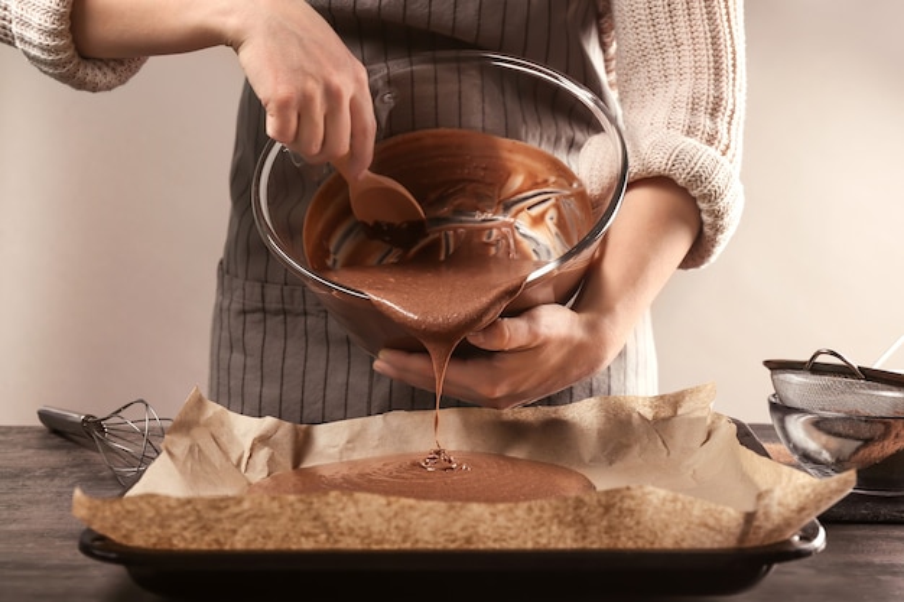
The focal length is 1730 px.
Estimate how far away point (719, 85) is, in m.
1.206
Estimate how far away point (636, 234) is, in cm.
116.9
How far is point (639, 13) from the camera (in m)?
1.213
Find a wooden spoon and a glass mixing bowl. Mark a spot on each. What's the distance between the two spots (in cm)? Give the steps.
Wooden spoon: at (384, 207), depth ≈ 109.0 cm
Glass mixing bowl: at (457, 111), depth ≈ 110.1 cm
Gap across the image ≈ 7.6 cm
Depth gap = 110.1 - 109.0 = 1.1 cm
Straight-line distance = sqrt(gap across the image^2 + depth gap^2) = sqrt(7.6^2 + 1.1^2) = 7.7 cm
